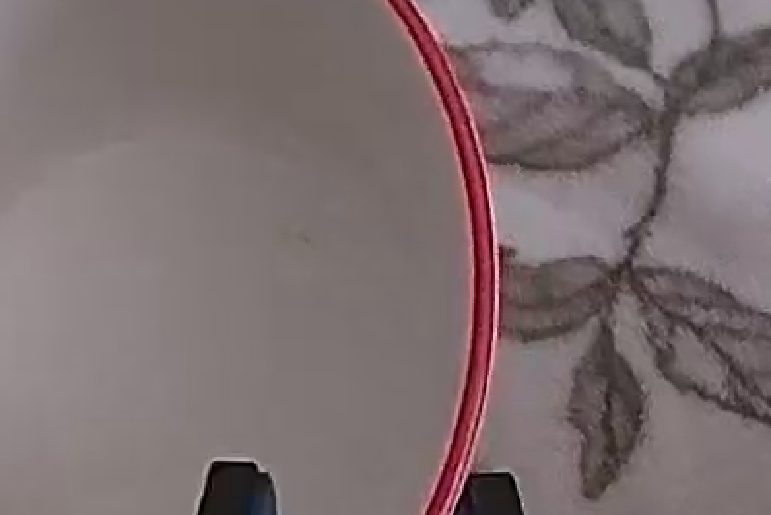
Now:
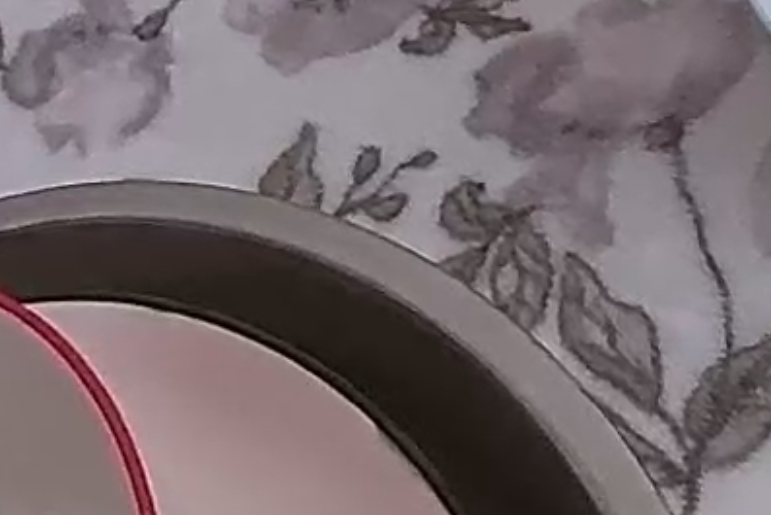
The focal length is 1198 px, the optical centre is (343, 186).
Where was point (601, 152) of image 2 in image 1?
out of view
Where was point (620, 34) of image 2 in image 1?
out of view
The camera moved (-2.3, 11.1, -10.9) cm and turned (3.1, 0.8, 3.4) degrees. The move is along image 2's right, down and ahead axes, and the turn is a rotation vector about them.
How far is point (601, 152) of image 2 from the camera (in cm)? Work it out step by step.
Same point in image 1: out of view, so can't triangulate
Depth by eye: about 26.6 cm
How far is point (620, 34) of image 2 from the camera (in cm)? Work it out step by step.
Same point in image 1: out of view, so can't triangulate
Depth by eye: about 28.2 cm
